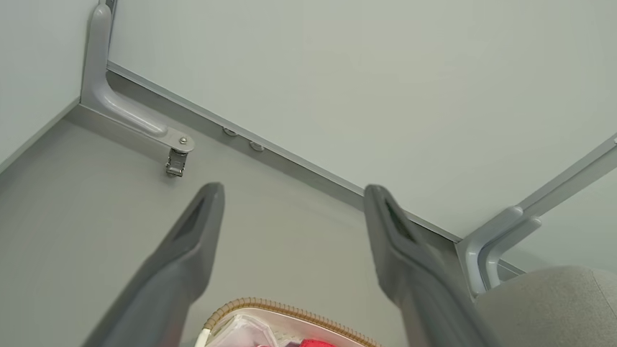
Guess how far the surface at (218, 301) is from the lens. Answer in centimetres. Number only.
55.8
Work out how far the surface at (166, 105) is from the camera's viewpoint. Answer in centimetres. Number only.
75.9
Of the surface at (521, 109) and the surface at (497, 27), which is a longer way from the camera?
surface at (521, 109)
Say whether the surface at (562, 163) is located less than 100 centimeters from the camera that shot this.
Yep
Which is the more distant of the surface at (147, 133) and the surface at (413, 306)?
surface at (147, 133)
